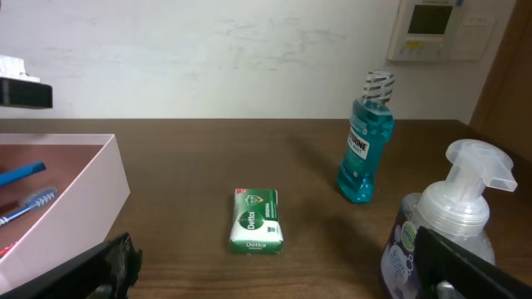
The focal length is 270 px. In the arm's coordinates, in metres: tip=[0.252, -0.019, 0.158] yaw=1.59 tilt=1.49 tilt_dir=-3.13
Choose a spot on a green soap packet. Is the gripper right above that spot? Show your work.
Green soap packet: at (255, 237)
Where the gripper would land: below the picture
Error right in the picture ≈ -0.004 m
Error up in the picture ≈ 0.137 m
Picture right, in the arm's axes = (cos(yaw), sin(yaw)) = (cos(1.59), sin(1.59)) = (-0.019, 1.000)
Picture up, in the arm's axes = (-sin(yaw), cos(yaw)) = (-1.000, -0.019)
Move = error right × picture right + error up × picture up = -0.004 × (-0.019, 1.000) + 0.137 × (-1.000, -0.019) = (-0.137, -0.007) m
New position = tip + move = (0.252, -0.019) + (-0.137, -0.007) = (0.115, -0.026) m
Length of the move = √((-0.137)² + (-0.007)²) = 0.137 m
Lined up (within 0.02 m)? 0.137 ≥ 0.02, so no
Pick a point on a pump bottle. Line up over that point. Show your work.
Pump bottle: at (450, 210)
Where the gripper would land: below the picture
Error right in the picture ≈ 0.136 m
Error up in the picture ≈ 0.081 m
Picture right, in the arm's axes = (cos(yaw), sin(yaw)) = (cos(1.59), sin(1.59)) = (-0.019, 1.000)
Picture up, in the arm's axes = (-sin(yaw), cos(yaw)) = (-1.000, -0.019)
Move = error right × picture right + error up × picture up = 0.136 × (-0.019, 1.000) + 0.081 × (-1.000, -0.019) = (-0.084, 0.134) m
New position = tip + move = (0.252, -0.019) + (-0.084, 0.134) = (0.168, 0.115) m
Length of the move = √((-0.084)² + 0.134²) = 0.158 m
Lined up to begin with (within 0.02 m)? 0.158 ≥ 0.02, so no
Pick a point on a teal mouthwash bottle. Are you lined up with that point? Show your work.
Teal mouthwash bottle: at (371, 119)
Where the gripper would land: below the picture
Error right in the picture ≈ 0.133 m
Error up in the picture ≈ 0.238 m
Picture right, in the arm's axes = (cos(yaw), sin(yaw)) = (cos(1.59), sin(1.59)) = (-0.019, 1.000)
Picture up, in the arm's axes = (-sin(yaw), cos(yaw)) = (-1.000, -0.019)
Move = error right × picture right + error up × picture up = 0.133 × (-0.019, 1.000) + 0.238 × (-1.000, -0.019) = (-0.241, 0.128) m
New position = tip + move = (0.252, -0.019) + (-0.241, 0.128) = (0.011, 0.109) m
Length of the move = √((-0.241)² + 0.128²) = 0.273 m
Lined up (within 0.02 m)? 0.273 ≥ 0.02, so no
